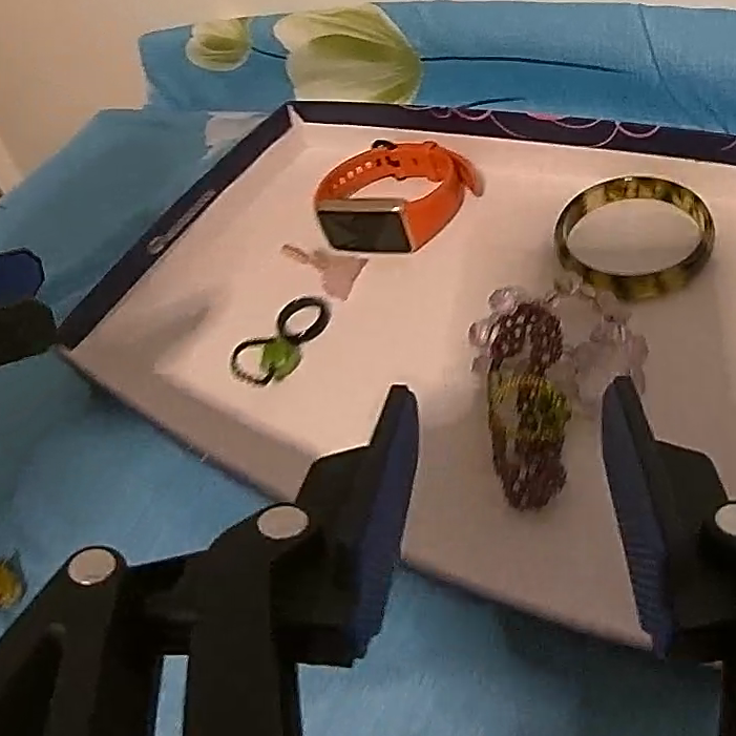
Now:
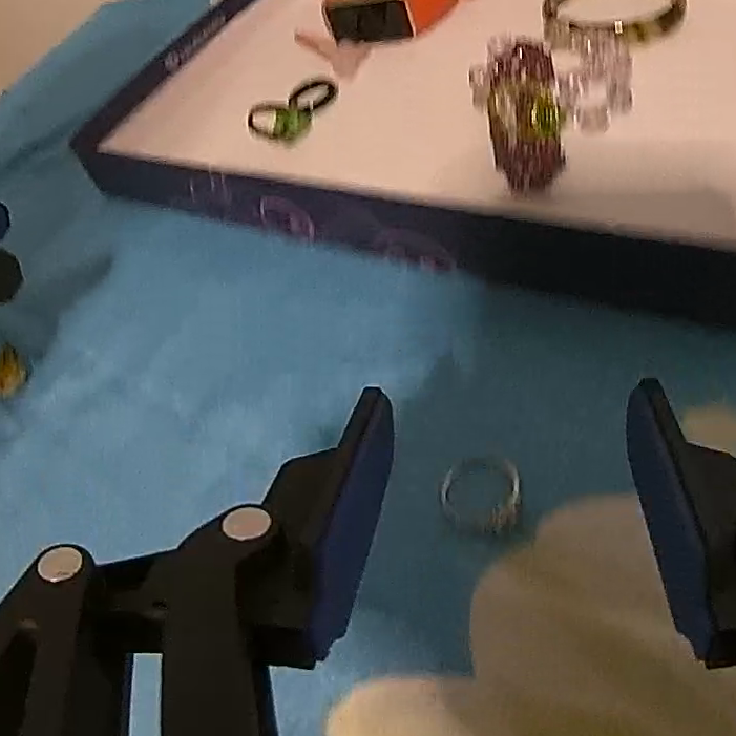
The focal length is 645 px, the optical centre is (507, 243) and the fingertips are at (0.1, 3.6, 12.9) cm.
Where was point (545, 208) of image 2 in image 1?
[541, 526]
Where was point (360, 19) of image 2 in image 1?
[355, 227]
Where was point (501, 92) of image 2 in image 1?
[502, 374]
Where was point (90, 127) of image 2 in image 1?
[75, 316]
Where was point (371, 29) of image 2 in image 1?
[366, 240]
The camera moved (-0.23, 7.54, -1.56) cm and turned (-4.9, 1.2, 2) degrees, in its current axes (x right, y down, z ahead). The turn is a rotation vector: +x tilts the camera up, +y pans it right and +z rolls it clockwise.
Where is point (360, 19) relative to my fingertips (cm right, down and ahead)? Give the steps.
In image 1: (355, 227)
Lens distortion: too large to triangulate
Depth ≈ 27.6 cm
Right of the camera ≈ -6.7 cm
Down from the camera ≈ -10.2 cm
From the fingertips = (right, down, depth) − fingertips = (-6.7, -10.2, 27.6) − (0.1, 3.6, 12.9) = (-6.8, -13.8, 14.7) cm
Is that point where the fingertips would close? no
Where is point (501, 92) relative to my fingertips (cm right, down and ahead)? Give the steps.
In image 1: (502, 374)
Lens distortion: small
With the camera's turn undone = (502, 374) rotated by (4.9, -1.2, -2) degrees = (492, 318)
Shift in y = 318 − 92 = 226 px
Pixels from centre = 318 − 243 = 75 px
Depth = (focal length × move down − pixels from centre × move ahead) ÷ shift = (645 × 7.54 − 75 × (-1.56)) ÷ 226 = (4863.3 − (-117)) ÷ 226 = 4980.3 ÷ 226 = 22.0 cm
Right of the camera = (x − centre x) × depth ÷ focal length = (501 − 507) × 22.0 ÷ 645 = -0.2 cm
Down from the camera = (y − centre y) × depth ÷ focal length = (92 − 243) × 22.0 ÷ 645 = -5.2 cm
From the fingertips = (right, down, depth) − fingertips = (-0.2, -5.2, 22.0) − (0.1, 3.6, 12.9) = (-0.3, -8.8, 9.1) cm
Is that point where the fingertips would close? no
